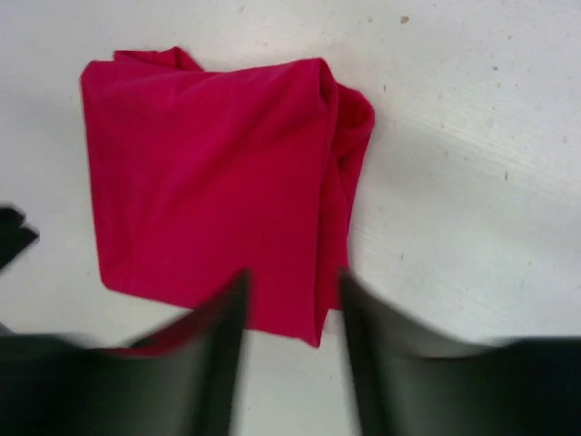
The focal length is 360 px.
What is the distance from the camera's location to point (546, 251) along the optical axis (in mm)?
249

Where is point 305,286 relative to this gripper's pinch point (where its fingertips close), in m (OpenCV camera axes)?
(0.008, 0.033, 0.138)

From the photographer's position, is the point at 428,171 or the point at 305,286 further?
the point at 305,286

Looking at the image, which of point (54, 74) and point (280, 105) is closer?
point (280, 105)

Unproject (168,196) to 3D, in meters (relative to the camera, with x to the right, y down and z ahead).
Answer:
(-0.112, -0.023, 0.308)

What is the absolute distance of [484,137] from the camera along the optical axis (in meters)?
0.247

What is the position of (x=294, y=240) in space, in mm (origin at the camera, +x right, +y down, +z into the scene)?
(-3, 13, 281)

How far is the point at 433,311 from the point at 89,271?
0.357 m

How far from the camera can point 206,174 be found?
0.293 metres

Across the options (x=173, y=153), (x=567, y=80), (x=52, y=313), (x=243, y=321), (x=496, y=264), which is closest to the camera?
(x=243, y=321)

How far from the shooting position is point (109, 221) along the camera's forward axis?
0.329m

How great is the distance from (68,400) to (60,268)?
451mm

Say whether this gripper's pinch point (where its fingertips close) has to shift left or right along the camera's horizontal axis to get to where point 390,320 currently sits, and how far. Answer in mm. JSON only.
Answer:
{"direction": "right", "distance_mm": 25}

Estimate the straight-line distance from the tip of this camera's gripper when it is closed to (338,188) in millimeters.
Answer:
132

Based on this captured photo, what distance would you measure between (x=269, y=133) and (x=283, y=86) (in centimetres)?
3.6

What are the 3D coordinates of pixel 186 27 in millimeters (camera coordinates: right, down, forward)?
(-94, -165, 298)

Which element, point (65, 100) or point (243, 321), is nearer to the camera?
point (243, 321)

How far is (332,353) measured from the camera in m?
0.318

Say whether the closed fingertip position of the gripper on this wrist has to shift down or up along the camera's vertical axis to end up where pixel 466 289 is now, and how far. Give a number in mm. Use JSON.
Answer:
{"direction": "down", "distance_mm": 32}

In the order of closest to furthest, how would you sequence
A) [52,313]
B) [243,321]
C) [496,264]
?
1. [243,321]
2. [496,264]
3. [52,313]

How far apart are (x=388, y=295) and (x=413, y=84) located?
163 mm

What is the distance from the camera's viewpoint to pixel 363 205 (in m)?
0.283

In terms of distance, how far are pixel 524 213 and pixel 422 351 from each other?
228mm

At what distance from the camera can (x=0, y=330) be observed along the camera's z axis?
0.467 metres

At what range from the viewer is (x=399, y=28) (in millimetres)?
250

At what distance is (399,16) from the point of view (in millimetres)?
248

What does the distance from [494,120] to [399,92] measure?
0.221ft
